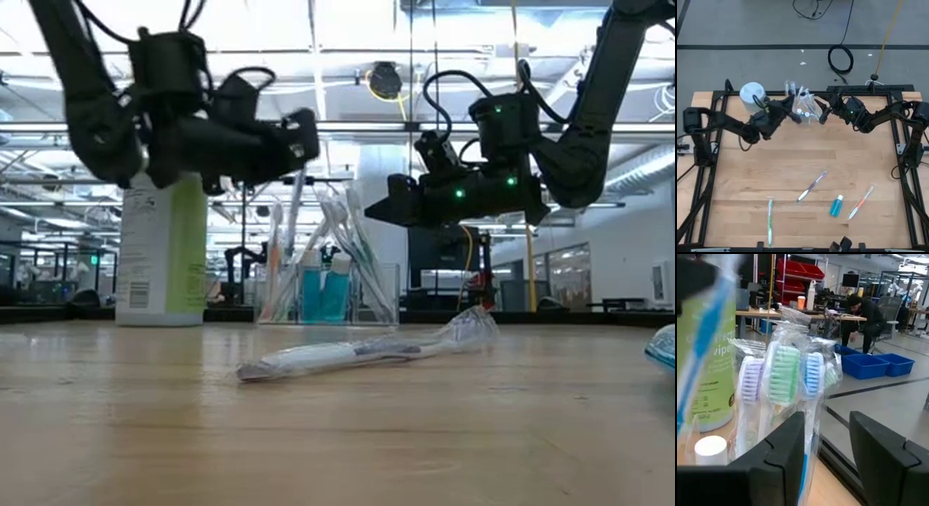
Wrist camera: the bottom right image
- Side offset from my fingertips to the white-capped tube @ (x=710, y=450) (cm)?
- About 7.8 cm to the left, I think.
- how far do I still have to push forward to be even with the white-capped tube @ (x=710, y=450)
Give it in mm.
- 38 mm in the pointing direction.
